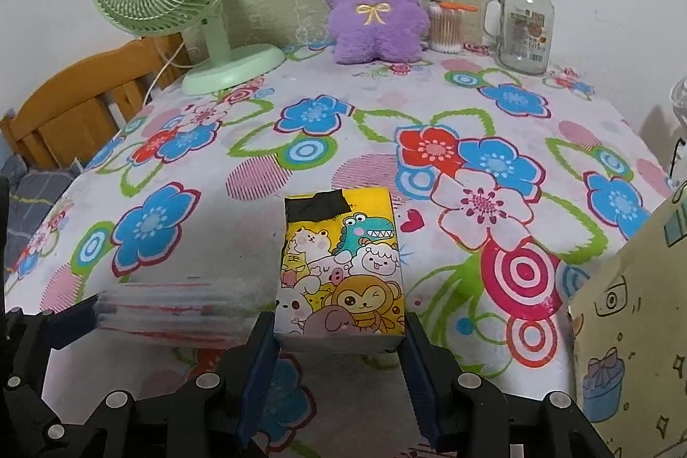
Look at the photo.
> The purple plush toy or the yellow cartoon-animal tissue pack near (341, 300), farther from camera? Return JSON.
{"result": "purple plush toy"}
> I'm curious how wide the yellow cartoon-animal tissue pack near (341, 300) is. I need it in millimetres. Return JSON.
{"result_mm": 47}
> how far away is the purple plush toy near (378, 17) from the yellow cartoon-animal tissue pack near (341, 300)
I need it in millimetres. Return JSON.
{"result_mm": 374}
